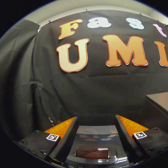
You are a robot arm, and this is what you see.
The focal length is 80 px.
Straight-line distance, the spot at pixel (102,67) to the black cloth booth wall seen at (94,93): 259 mm.
Straight-line distance, the spot at pixel (97,37) to the spot at pixel (75,111): 841 mm.
Straight-line distance, the spot at pixel (64,141) to the spot at pixel (125,108): 688 mm.
Straight-line distance, the spot at pixel (106,81) to the spot at pixel (140,108): 453 mm.
From the look of it, the black cloth booth wall seen at (94,93) is 653 mm from the camera.
The range from the camera to the spot at pixel (97,37) is 548 mm.
Relative to the camera, the spot at pixel (140,108) sits at a depth of 553 mm.
The spot at pixel (64,141) sits 64 mm from the camera.
